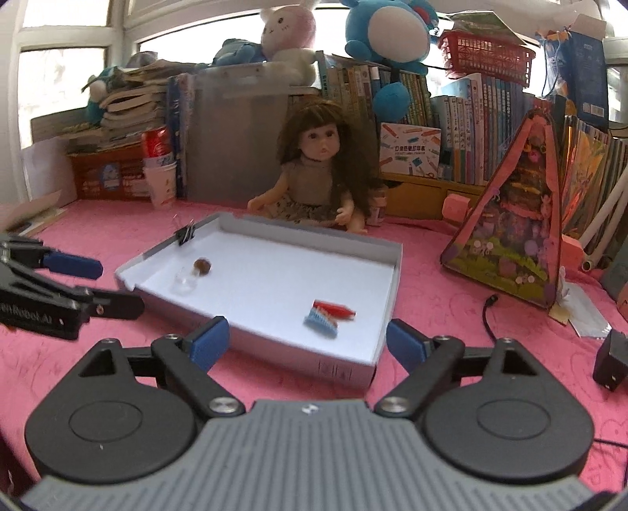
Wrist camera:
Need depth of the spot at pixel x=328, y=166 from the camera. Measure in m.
0.477 m
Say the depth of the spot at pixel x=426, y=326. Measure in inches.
11.5 in
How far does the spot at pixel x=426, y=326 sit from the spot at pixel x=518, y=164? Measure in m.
0.231 m
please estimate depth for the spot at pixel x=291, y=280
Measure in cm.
35.9 cm
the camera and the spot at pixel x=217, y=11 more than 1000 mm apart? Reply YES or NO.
NO
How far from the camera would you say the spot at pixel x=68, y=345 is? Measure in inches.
8.7 in
